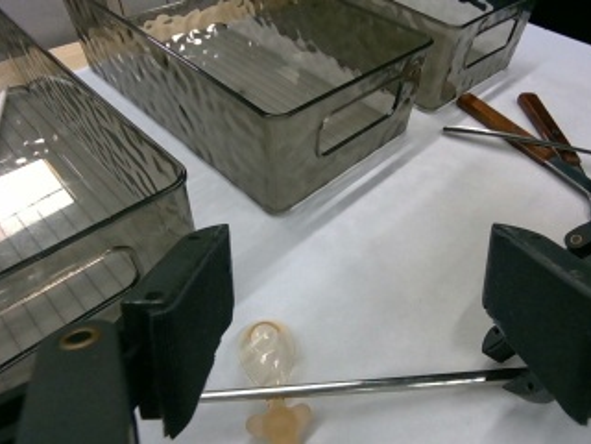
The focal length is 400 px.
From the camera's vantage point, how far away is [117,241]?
166 mm

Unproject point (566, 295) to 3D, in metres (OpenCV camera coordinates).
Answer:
(0.049, 0.013, 0.068)

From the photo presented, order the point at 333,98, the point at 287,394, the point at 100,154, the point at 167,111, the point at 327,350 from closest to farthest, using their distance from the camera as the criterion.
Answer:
the point at 287,394
the point at 327,350
the point at 333,98
the point at 100,154
the point at 167,111

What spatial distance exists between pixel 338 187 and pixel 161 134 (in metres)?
0.14

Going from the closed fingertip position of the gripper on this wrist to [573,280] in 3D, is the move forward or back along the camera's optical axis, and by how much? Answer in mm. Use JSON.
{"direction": "back", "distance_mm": 45}

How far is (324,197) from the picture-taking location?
0.908 ft

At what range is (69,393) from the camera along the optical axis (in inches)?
2.18

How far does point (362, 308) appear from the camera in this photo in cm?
22.0

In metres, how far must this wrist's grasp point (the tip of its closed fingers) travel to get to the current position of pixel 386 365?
0.11

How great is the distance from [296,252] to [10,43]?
0.26 m

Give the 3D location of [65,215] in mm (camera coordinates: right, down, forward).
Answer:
(-141, -4, 258)

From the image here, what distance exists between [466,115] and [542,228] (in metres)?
0.13

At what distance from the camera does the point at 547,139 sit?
31.9 cm

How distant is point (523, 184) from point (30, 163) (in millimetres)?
353

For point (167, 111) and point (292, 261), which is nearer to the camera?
point (292, 261)

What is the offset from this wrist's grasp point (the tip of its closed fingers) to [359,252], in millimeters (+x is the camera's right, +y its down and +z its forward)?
(20, 11, 133)

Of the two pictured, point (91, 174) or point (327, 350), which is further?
point (91, 174)

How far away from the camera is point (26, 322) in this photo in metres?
0.21

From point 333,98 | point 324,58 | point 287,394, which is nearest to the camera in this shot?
point 287,394

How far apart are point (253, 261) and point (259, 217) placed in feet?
0.12

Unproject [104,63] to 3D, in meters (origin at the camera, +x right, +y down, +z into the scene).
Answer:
(-0.157, -0.130, 0.343)

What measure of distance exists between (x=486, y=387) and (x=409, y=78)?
202 mm

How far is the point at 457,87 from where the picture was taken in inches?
13.67

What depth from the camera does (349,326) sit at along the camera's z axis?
213mm

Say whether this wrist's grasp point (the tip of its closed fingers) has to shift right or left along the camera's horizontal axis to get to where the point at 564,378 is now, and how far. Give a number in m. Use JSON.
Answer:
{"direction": "right", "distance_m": 0.029}

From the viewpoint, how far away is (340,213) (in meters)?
0.27
